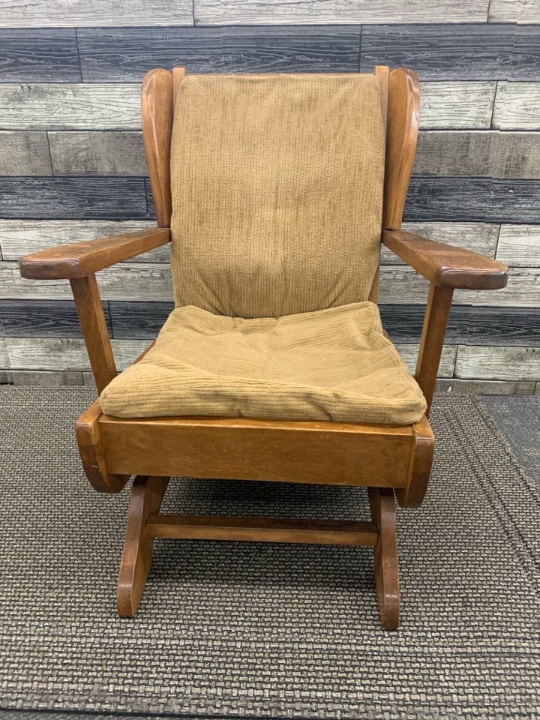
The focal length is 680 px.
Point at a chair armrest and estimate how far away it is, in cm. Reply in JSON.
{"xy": [91, 254], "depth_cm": 69.4}
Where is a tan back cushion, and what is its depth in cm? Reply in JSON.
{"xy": [277, 191], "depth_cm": 94.0}
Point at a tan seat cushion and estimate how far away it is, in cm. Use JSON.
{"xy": [271, 370], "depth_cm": 75.1}
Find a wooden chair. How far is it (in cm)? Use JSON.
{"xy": [245, 433], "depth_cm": 67.9}
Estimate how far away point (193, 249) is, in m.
0.94
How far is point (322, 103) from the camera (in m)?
0.94
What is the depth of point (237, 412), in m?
0.69
